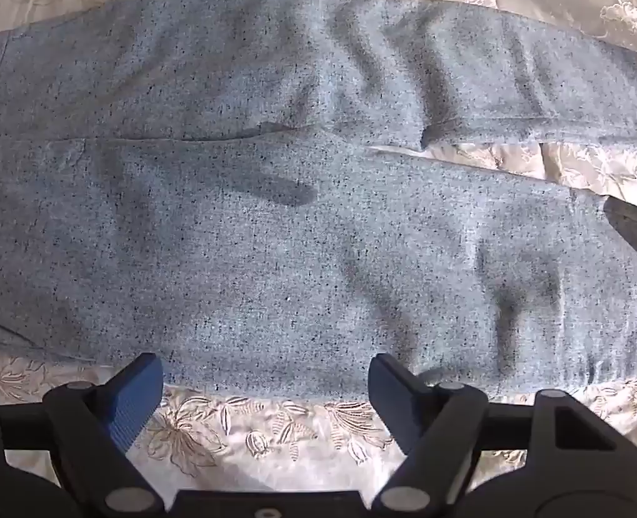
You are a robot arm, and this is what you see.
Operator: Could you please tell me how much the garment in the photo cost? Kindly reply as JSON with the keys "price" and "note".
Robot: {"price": null, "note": "The price can't be told from the photo."}
Operator: Depth reading at the cream embroidered bedspread at (265, 428)? Answer in metres. Roughly is fine. Format: JSON
Robot: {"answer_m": 0.29}
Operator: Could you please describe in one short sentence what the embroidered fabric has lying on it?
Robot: A pair of grey-blue trousers is lying on the embroidered fabric.
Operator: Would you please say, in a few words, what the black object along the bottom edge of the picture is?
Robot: A two-fingered gripper
